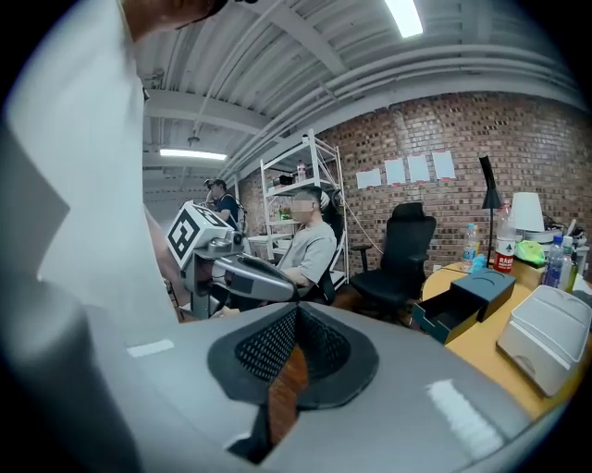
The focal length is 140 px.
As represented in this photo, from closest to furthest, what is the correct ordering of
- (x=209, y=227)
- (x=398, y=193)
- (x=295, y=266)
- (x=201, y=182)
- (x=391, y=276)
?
(x=209, y=227), (x=295, y=266), (x=391, y=276), (x=398, y=193), (x=201, y=182)

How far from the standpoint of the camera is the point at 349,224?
1.709 m

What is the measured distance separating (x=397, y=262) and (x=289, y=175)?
1950 mm

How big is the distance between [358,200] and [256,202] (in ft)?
7.262

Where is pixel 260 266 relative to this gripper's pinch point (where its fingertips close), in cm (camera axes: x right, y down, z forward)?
(-4.8, -0.7, 9.9)

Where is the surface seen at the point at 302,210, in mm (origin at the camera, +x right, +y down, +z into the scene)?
(35, -149, 785)

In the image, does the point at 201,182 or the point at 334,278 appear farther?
the point at 201,182

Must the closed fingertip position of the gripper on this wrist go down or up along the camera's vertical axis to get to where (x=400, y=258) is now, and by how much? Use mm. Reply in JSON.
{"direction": "down", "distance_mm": 140}

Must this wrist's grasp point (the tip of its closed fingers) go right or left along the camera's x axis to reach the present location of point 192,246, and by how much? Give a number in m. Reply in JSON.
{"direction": "left", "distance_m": 0.123}

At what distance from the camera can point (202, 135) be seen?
1931mm

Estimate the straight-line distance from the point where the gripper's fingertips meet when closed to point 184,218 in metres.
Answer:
0.179

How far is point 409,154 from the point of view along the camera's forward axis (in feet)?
3.533

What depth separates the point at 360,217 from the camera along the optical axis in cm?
158.9

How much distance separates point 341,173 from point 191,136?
2790 millimetres

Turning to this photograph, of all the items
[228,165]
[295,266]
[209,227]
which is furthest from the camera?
[228,165]

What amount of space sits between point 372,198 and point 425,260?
95.7 cm

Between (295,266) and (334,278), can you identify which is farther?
(334,278)

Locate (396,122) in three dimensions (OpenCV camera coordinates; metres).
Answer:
(1.074, -1.232, 1.061)

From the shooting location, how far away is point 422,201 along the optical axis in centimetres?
110.2

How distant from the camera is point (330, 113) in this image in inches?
60.57

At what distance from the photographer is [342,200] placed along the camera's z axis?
5.359 feet

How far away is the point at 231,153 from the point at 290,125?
69.00 inches

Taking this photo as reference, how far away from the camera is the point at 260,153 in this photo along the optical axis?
2637mm

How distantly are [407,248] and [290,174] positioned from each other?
6.188 ft

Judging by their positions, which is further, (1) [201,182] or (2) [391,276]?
(1) [201,182]

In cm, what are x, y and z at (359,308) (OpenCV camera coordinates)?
(62.7, 72.1, 124.1)

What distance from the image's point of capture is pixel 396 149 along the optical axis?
3.772ft
